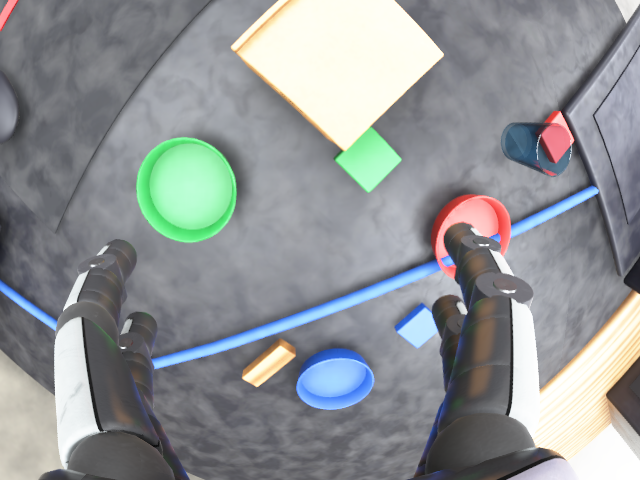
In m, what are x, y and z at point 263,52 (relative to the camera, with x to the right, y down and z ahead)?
(-0.045, -0.151, 0.225)

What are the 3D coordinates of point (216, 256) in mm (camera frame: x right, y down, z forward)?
(-121, 19, 360)

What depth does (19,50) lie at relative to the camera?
0.734 feet

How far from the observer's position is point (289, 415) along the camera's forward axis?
0.476 m

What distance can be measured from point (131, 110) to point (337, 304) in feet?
1.081

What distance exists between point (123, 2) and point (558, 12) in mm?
547

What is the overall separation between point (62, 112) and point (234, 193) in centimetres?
24.3

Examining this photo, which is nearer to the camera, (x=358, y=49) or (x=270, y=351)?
(x=358, y=49)

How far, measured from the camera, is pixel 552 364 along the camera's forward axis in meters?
0.523

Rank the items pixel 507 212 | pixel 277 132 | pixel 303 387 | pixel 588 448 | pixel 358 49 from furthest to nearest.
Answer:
1. pixel 588 448
2. pixel 303 387
3. pixel 507 212
4. pixel 277 132
5. pixel 358 49

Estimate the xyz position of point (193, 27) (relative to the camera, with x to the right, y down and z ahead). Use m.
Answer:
(-0.131, -0.220, 0.263)

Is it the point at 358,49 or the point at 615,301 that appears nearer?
the point at 358,49

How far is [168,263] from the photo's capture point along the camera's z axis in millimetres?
357

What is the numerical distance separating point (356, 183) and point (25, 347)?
0.639 metres

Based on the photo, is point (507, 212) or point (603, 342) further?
point (603, 342)

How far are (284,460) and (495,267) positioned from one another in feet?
2.084

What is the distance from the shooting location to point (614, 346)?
52.5 cm

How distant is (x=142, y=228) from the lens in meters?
0.338

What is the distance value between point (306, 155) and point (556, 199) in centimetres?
36.4

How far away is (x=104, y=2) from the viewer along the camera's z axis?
228 millimetres

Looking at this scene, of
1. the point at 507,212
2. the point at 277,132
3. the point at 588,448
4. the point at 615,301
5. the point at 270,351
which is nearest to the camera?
the point at 277,132

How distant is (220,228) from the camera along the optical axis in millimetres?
318

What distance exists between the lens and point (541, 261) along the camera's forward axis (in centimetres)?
41.4
